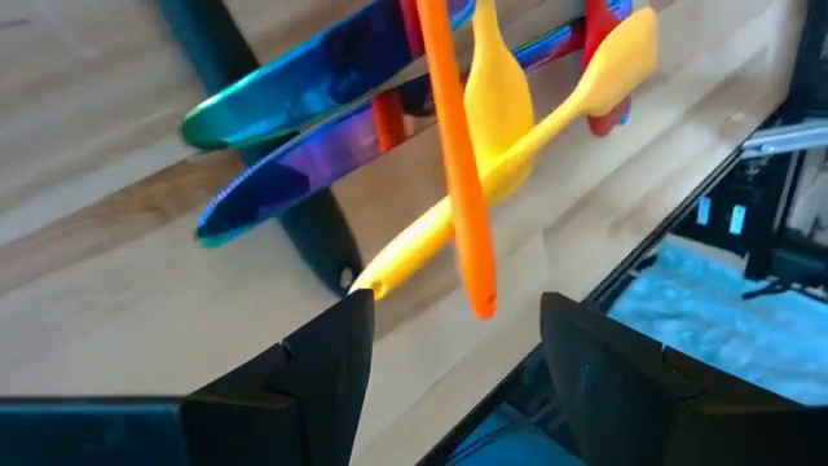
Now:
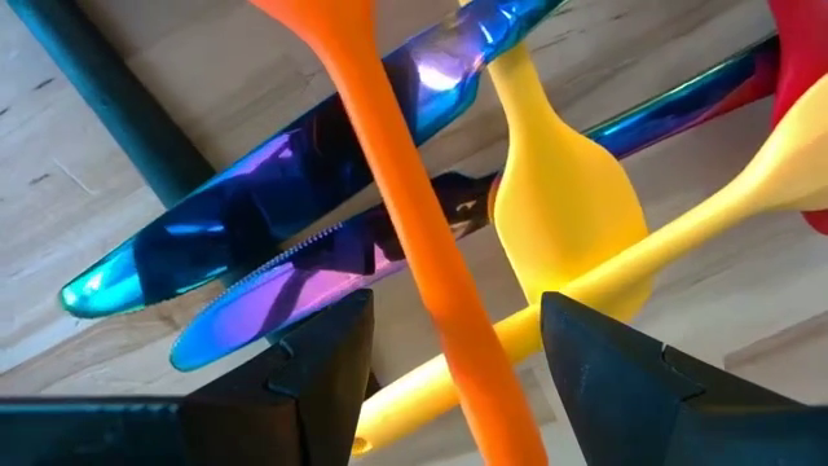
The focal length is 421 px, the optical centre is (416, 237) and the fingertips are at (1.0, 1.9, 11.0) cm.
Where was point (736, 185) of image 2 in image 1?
[575, 96]
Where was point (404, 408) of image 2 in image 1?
[409, 256]
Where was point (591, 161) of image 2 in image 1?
[514, 69]
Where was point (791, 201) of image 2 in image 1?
[593, 107]
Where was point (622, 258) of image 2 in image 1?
[528, 138]
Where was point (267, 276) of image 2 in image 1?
[291, 153]
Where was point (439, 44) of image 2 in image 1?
out of view
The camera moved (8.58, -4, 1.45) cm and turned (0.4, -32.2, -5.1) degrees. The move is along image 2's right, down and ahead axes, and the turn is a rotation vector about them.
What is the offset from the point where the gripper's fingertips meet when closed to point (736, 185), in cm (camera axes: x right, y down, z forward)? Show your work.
In image 1: (575, 96)
Lens distortion: small
With the camera's turn undone = (575, 96) rotated by (-0.4, 32.2, 5.1) degrees = (995, 58)
Disparity in x = 995 - 736 = 259 px
Pixels from centre = 995 - 416 = 579 px
Depth = (focal length * move right - pixels from centre * move ahead) / disparity = (421 * 8.58 - 579 * 1.45) / 259 = (3612.18 - 839.55) / 259 = 2772.63 / 259 = 10.7 cm
Right of the camera ~ 8.3 cm
Down from the camera ~ -1.3 cm
From the fingertips = (right, down, depth) - fingertips = (8.3, -1.3, 10.7) - (1.0, 1.9, 11.0) = (7.3, -3.2, -0.3) cm
Between the fingers? no
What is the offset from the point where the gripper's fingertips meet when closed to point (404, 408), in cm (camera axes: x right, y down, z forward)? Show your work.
In image 1: (409, 256)
Lens distortion: small
With the camera's turn undone = (409, 256) rotated by (-0.4, 32.2, 5.1) degrees = (669, 274)
Disparity in x = 669 - 404 = 265 px
Pixels from centre = 669 - 416 = 253 px
Depth = (focal length * move right - pixels from centre * move ahead) / disparity = (421 * 8.58 - 253 * 1.45) / 265 = (3612.18 - 366.85) / 265 = 3245.33 / 265 = 12.2 cm
Right of the camera = (x - centre x) * depth / focal length = (404 - 416) * 12.2 / 421 = -0.3 cm
Down from the camera = (y - centre y) * depth / focal length = (408 - 237) * 12.2 / 421 = 5.0 cm
From the fingertips = (right, down, depth) - fingertips = (-0.3, 5.0, 12.2) - (1.0, 1.9, 11.0) = (-1.3, 3.1, 1.2) cm
Between the fingers? no
